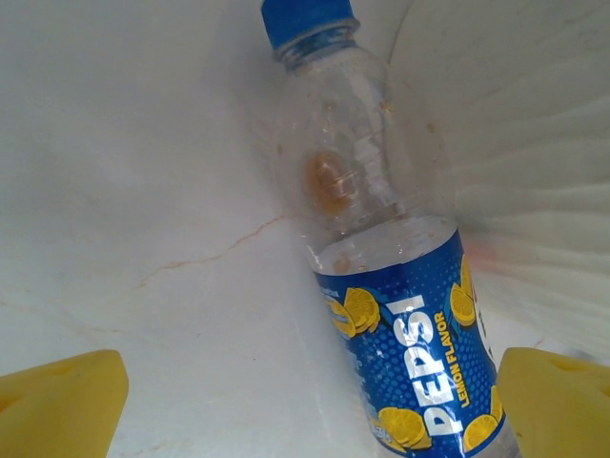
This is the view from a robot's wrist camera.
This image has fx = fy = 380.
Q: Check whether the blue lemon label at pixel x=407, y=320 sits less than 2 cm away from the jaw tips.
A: no
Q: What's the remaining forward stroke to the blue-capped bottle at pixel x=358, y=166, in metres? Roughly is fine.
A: About 0.06 m, forward only.
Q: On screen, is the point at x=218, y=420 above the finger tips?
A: No.
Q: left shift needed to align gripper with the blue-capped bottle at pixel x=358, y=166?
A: no
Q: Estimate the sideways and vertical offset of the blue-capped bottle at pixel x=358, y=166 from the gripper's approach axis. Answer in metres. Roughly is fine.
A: Go 0.02 m to the right and 0.04 m up.
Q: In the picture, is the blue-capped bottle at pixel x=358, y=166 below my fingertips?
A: No.
